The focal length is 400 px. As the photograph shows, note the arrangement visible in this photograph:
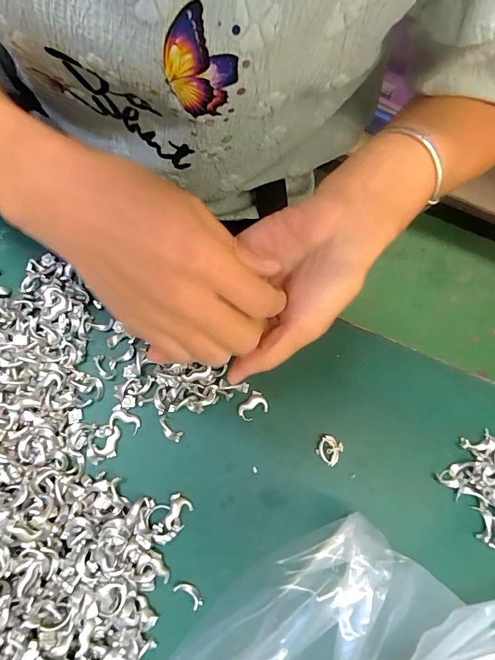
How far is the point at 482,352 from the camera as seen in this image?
37.66 inches

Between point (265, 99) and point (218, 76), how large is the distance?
3.5cm

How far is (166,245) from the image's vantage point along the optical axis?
0.563 feet

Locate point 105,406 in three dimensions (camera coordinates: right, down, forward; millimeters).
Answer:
(-96, 52, 270)

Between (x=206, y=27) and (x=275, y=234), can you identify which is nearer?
(x=206, y=27)

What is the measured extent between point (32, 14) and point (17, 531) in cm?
26.5

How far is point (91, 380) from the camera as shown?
0.273 m

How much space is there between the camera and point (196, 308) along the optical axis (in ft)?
0.604

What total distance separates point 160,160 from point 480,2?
0.205 meters

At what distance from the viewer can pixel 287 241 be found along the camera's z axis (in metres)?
0.223

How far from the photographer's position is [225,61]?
19.1 cm

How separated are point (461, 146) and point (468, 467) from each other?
213mm

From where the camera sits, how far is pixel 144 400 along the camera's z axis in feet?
0.883

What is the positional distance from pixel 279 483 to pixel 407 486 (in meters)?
0.084

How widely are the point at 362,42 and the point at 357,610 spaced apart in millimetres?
291

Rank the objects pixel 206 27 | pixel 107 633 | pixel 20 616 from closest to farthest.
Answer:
1. pixel 206 27
2. pixel 20 616
3. pixel 107 633

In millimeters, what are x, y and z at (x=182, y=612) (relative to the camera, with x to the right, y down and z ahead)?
(-40, 173, 245)

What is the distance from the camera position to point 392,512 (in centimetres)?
25.7

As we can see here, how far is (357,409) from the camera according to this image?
0.894 ft

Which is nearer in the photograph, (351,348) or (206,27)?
(206,27)

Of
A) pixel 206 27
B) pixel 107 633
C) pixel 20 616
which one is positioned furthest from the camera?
pixel 107 633

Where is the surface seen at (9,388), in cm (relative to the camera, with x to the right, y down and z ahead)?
(-15.7, 3.9, 26.3)
